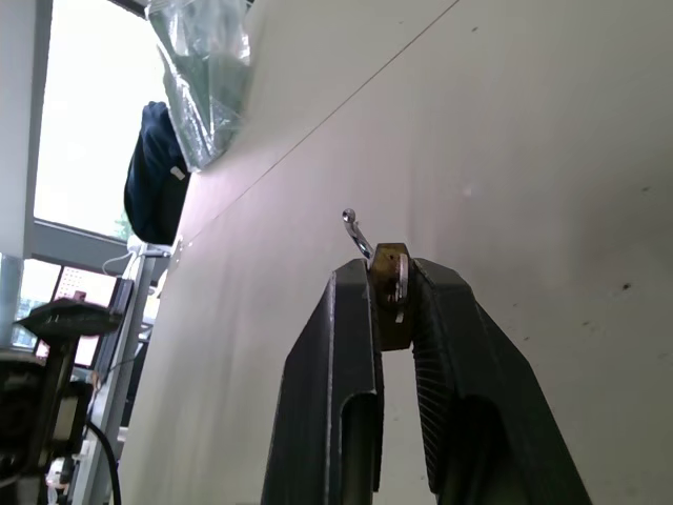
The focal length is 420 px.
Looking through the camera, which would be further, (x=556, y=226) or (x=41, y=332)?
(x=41, y=332)

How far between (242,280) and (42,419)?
0.531 ft

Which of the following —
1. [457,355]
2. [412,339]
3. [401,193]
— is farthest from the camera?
[401,193]

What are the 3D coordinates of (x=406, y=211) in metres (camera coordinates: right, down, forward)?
(0.031, -0.017, 0.172)

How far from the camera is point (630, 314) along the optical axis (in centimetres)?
9.1

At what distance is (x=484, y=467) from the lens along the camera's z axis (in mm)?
60

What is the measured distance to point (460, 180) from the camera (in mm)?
150

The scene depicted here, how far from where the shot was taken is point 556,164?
0.118 m

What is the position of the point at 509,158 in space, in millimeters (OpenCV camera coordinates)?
(58, -30, 133)

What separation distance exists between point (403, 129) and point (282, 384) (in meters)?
0.155

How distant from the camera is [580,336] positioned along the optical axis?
0.320 feet

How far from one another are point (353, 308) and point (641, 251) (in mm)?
70

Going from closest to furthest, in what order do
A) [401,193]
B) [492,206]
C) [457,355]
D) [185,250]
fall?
[457,355], [492,206], [401,193], [185,250]

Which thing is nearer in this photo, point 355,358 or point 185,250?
point 355,358

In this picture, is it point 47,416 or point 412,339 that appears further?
point 47,416

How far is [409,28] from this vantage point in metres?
0.213

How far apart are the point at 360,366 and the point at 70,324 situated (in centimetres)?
20.9

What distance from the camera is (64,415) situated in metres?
0.224

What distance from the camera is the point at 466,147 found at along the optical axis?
0.152 meters

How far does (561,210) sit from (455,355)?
0.231 ft

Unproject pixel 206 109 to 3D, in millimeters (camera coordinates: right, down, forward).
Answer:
(-150, -172, 497)

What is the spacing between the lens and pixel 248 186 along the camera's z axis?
15.53 inches

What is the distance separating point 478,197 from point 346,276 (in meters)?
0.076
